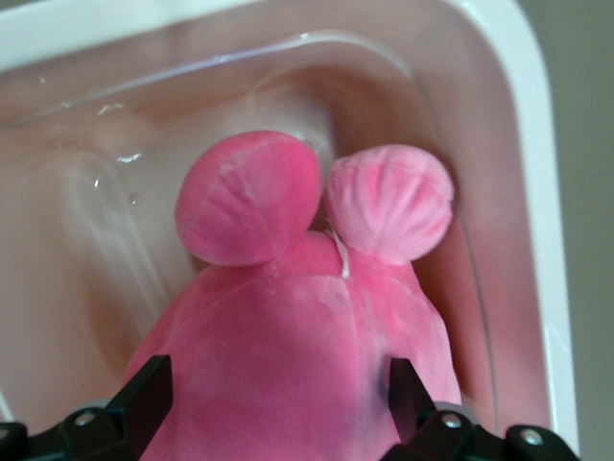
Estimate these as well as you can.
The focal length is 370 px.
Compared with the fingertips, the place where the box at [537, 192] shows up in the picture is higher.
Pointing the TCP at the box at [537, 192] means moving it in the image up.
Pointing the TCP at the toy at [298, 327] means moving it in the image up.
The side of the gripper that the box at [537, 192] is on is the right.
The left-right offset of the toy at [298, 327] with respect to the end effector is 6 millimetres right.
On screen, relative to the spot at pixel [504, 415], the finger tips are higher.
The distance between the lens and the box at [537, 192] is 120 millimetres.
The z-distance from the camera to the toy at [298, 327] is 151 millimetres.
